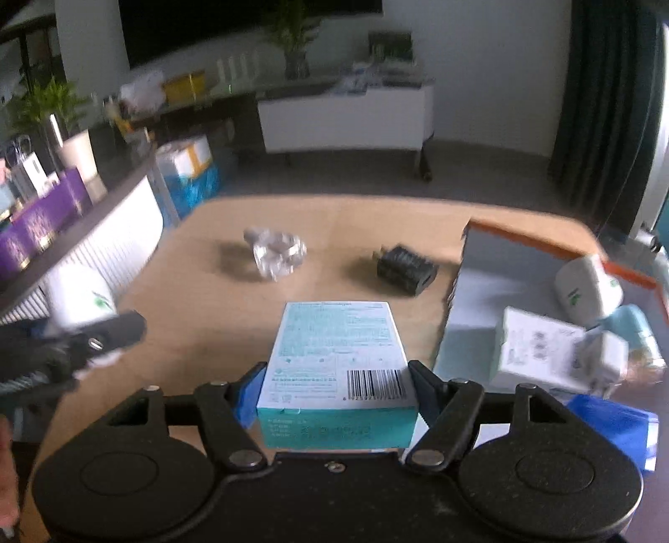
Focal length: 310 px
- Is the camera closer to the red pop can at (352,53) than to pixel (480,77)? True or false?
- No red pop can in view, so I can't say.
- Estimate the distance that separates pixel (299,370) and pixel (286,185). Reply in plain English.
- Close to 121.0 cm.
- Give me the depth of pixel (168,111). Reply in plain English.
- Looks like 112.7 cm.
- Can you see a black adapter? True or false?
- True.
